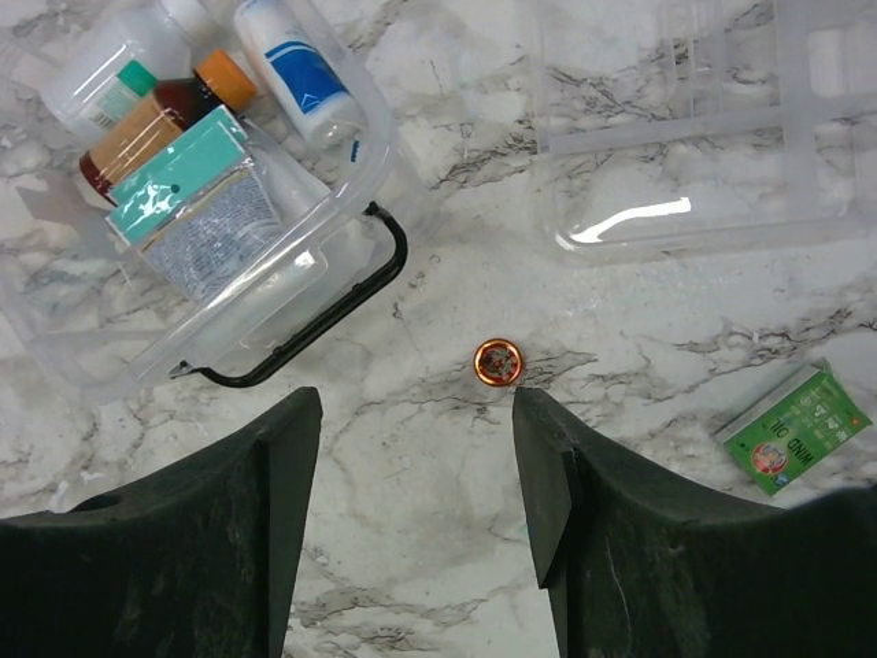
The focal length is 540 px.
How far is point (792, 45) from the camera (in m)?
0.261
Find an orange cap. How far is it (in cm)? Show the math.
Position in the image: (221, 74)
Edge pixels: (215, 93), (239, 69)
Apparent span = √((239 - 215)² + (93 - 69)²) = 34 px
Real span ≈ 1.8 cm
Depth = focal length · real span / apparent span = 540 · 1.8 / 34 = 28.6 cm
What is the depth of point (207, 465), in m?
0.091
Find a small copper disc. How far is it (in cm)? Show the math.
Position in the image: (498, 363)
Edge pixels: (473, 362), (522, 362)
Apparent span = 522 - 473 = 49 px
Real span ≈ 2.6 cm
Depth = focal length · real span / apparent span = 540 · 2.6 / 49 = 28.7 cm
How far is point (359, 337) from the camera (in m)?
0.306
